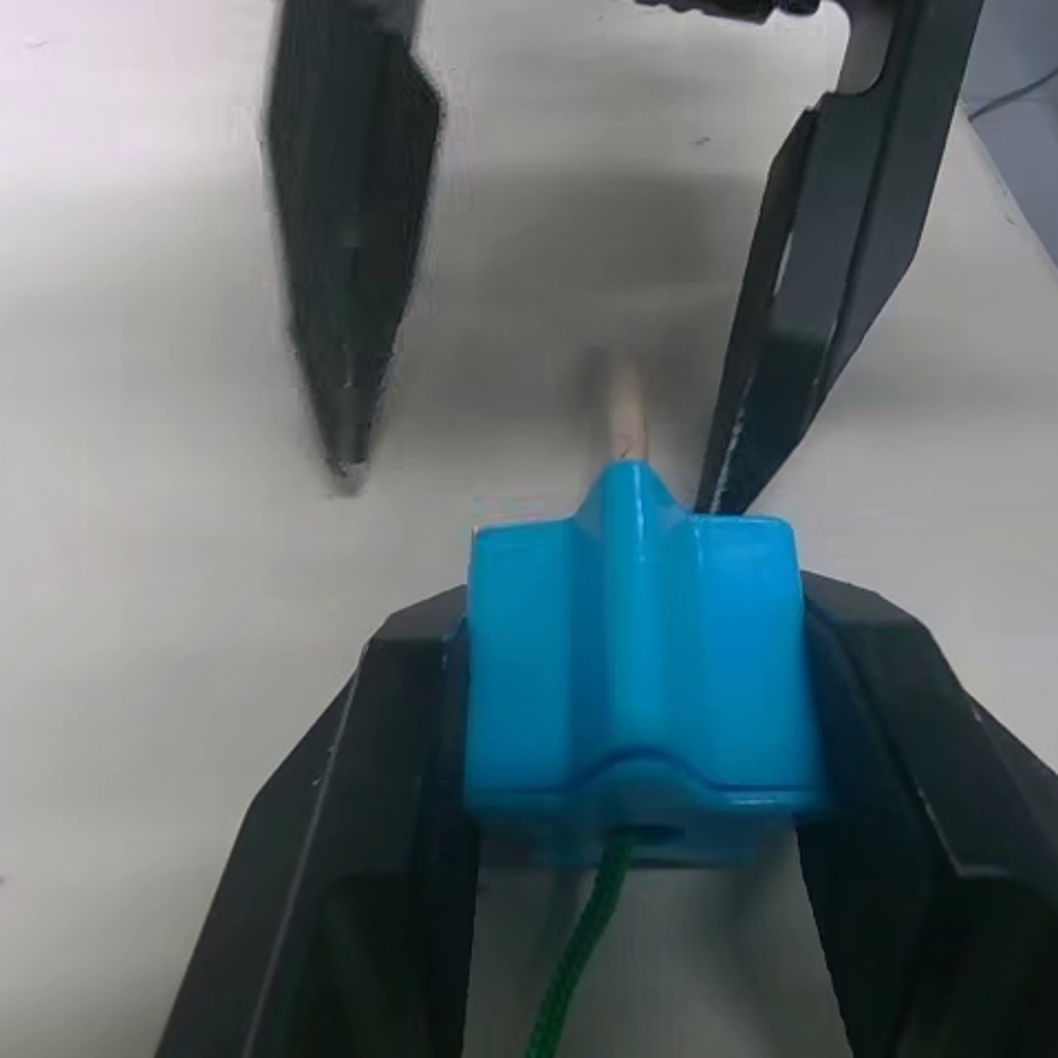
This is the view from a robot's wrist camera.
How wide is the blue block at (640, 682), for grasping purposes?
approx. 0.029 m

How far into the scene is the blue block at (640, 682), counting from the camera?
approx. 0.069 m

